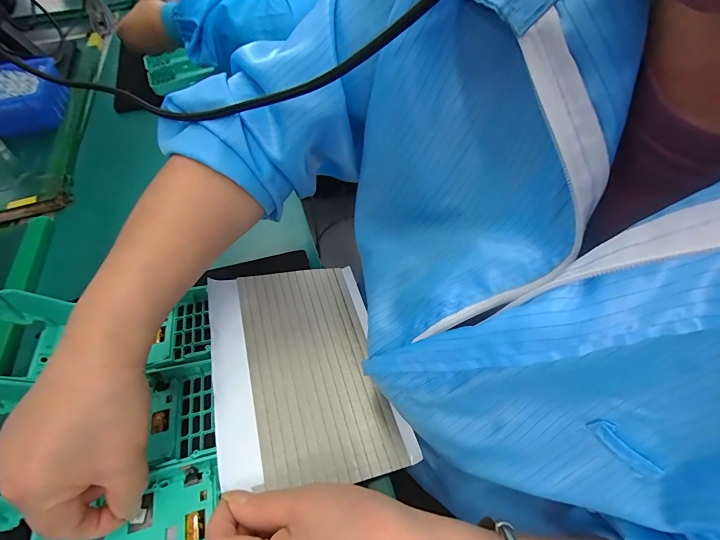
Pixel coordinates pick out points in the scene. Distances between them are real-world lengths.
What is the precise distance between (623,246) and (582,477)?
0.14 meters

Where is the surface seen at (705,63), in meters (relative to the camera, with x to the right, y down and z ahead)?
(0.125, -0.075, 0.129)

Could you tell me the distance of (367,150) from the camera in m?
0.27

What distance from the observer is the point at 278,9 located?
44.7 centimetres

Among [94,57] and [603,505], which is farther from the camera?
[94,57]

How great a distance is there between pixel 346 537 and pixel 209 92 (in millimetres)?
295

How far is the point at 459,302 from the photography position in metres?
0.20

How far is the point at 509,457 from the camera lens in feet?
0.67

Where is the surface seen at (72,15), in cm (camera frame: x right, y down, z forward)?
(-72.8, -64.5, 90.6)

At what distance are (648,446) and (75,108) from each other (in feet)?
2.58

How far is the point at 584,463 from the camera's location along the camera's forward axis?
0.626ft

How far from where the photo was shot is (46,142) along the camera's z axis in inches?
20.66

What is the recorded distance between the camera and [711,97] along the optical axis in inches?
5.09

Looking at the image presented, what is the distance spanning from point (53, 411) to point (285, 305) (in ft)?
0.60

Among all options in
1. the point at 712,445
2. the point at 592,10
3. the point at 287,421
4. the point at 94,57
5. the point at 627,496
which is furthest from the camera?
the point at 94,57

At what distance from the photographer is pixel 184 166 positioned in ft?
0.81

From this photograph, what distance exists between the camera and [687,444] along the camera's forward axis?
163 mm

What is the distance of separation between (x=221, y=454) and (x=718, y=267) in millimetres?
278

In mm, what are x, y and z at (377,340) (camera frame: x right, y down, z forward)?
(12, 49, 245)

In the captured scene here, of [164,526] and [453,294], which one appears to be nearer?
[453,294]

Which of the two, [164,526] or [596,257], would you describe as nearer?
[596,257]

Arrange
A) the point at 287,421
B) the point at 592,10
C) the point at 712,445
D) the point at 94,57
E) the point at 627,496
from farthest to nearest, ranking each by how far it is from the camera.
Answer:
the point at 94,57, the point at 287,421, the point at 627,496, the point at 712,445, the point at 592,10

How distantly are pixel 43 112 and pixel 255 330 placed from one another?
0.56 m
